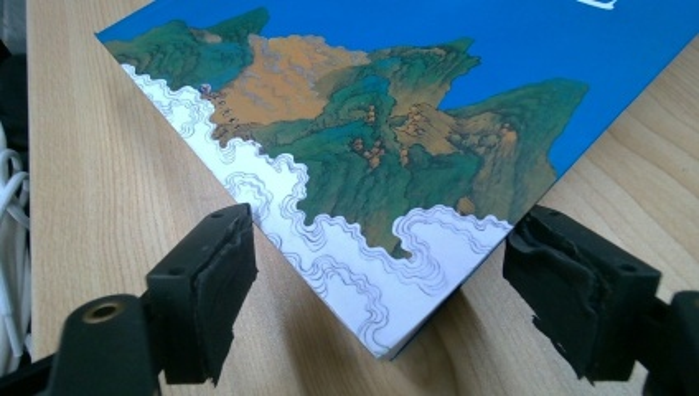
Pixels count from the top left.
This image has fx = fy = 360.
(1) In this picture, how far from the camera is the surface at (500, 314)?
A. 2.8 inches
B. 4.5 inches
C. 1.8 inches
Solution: B
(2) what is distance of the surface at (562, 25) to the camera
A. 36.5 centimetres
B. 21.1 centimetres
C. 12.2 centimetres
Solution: C
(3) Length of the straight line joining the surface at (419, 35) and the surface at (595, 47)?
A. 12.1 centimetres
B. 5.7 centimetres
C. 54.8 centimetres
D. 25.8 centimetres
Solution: B
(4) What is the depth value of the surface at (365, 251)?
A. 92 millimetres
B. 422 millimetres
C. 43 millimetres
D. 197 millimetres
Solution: A
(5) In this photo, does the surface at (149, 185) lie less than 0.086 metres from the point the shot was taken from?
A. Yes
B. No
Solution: B
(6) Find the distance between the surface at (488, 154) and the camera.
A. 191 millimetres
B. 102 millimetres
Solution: B
